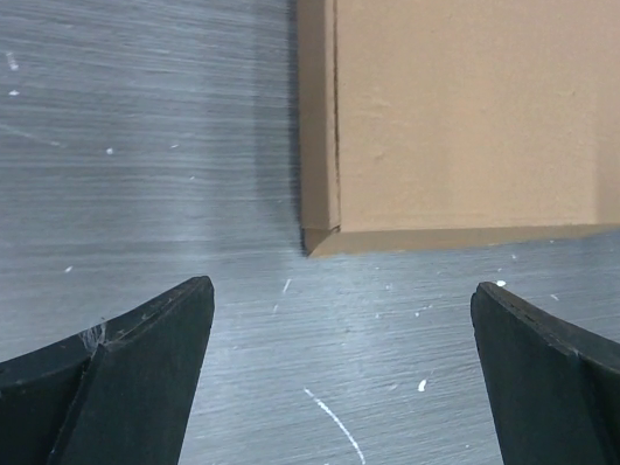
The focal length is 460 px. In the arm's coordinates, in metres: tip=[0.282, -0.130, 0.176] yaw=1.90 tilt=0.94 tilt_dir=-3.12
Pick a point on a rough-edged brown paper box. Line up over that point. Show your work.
Rough-edged brown paper box: pixel (469, 77)
Where the gripper would land: (241, 256)
Gap right in the picture ≈ 0.132 m
Gap up in the picture ≈ 0.117 m
Picture right, in the arm's axes = (cos(yaw), sin(yaw)) = (cos(1.90), sin(1.90)) = (-0.323, 0.946)
Picture up, in the arm's axes = (-sin(yaw), cos(yaw)) = (-0.946, -0.323)
Move = gap right × picture right + gap up × picture up = 0.132 × (-0.323, 0.946) + 0.117 × (-0.946, -0.323) = (-0.153, 0.087) m
Goal = tip + move = (0.282, -0.130) + (-0.153, 0.087) = (0.129, -0.043) m
Length of the move = √((-0.153)² + 0.087²) = 0.176 m
Already lined up (within 0.02 m)? 0.176 ≥ 0.02, so no
